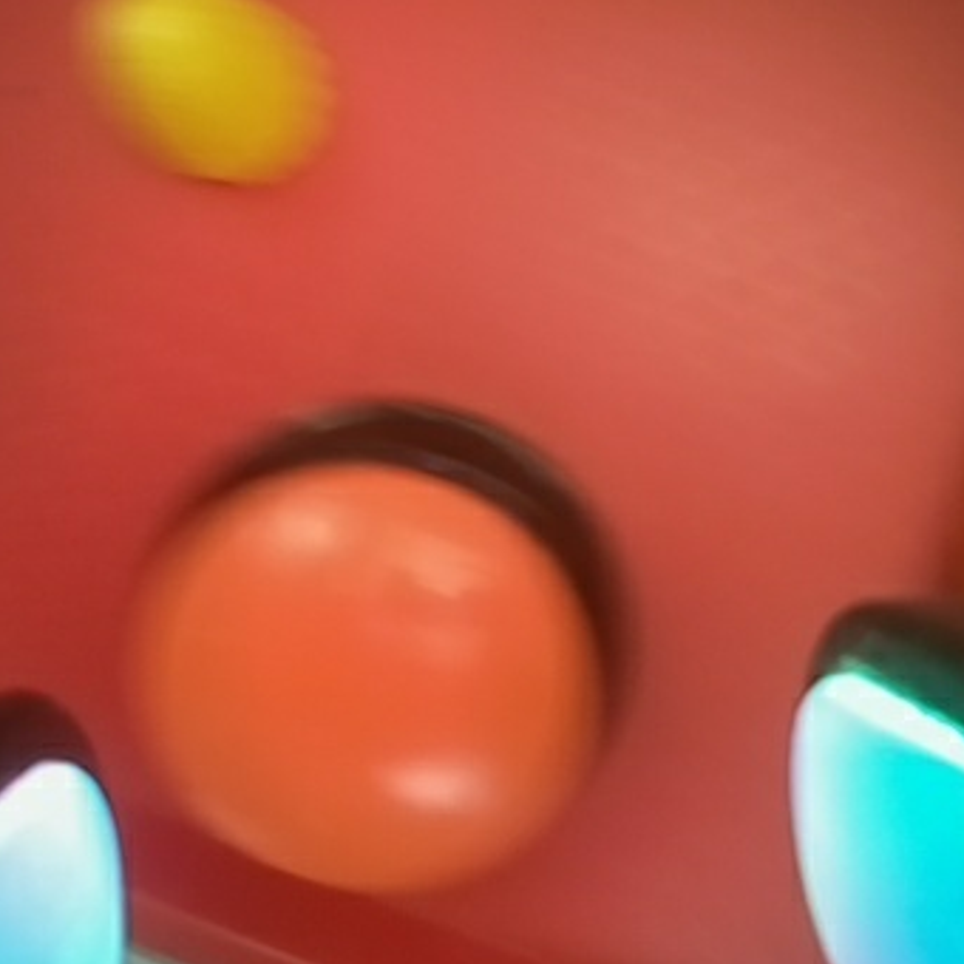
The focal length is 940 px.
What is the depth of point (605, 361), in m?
0.184
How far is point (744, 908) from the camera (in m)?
0.192
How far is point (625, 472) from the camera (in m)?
0.186
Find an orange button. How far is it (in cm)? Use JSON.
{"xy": [364, 676], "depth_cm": 15.5}
